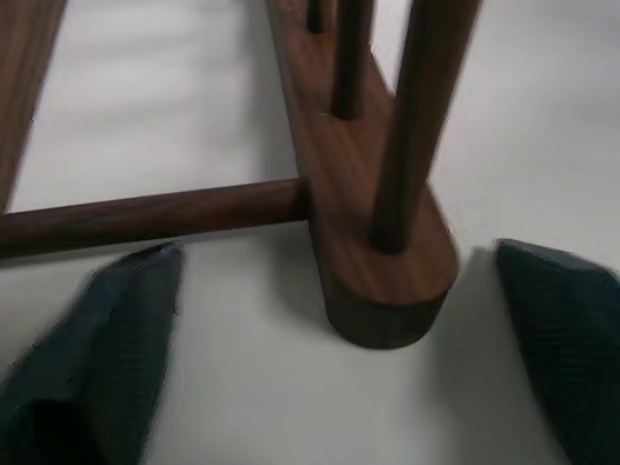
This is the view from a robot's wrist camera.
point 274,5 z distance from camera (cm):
14.1
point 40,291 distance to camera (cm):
9.9
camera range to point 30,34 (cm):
14.2
